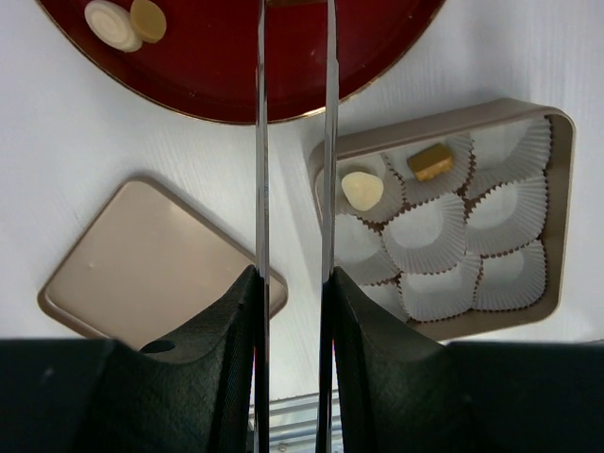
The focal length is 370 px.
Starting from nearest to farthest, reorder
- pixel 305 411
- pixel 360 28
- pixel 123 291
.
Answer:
pixel 360 28 < pixel 123 291 < pixel 305 411

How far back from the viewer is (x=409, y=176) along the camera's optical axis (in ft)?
1.007

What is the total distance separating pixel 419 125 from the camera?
0.278 m

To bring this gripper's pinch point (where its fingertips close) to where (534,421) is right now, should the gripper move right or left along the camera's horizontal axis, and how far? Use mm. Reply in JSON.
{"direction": "right", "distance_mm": 23}

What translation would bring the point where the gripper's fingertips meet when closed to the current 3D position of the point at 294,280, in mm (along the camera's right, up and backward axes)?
(-5, -33, -216)

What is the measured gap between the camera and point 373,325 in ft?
0.287

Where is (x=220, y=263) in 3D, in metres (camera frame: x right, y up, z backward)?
(-0.079, -0.034, -0.354)

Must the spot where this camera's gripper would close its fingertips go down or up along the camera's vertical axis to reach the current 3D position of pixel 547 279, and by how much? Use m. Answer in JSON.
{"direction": "down", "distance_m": 0.026}

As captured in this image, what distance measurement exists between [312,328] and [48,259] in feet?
0.881

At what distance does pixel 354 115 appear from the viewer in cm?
29.7

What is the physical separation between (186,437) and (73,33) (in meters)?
0.289

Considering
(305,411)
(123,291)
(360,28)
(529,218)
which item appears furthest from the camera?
(305,411)

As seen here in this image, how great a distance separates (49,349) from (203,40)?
0.281 m

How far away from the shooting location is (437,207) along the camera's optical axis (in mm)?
319

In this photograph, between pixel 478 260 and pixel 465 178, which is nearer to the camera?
pixel 465 178

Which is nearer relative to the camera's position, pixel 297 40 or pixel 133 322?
pixel 297 40

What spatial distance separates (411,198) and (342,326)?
0.222 m

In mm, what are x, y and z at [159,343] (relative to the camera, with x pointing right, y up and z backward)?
(-29, -23, -75)

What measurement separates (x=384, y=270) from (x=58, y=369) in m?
0.314

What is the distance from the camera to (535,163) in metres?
0.288

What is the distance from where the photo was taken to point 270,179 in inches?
12.56

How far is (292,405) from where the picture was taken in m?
0.442

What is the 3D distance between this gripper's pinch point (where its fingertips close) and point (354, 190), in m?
0.167

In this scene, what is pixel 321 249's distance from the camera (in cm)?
35.0

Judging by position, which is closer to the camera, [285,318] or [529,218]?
[529,218]

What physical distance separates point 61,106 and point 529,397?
1.155 feet

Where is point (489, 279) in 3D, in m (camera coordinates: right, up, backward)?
(0.179, -0.049, -0.353)
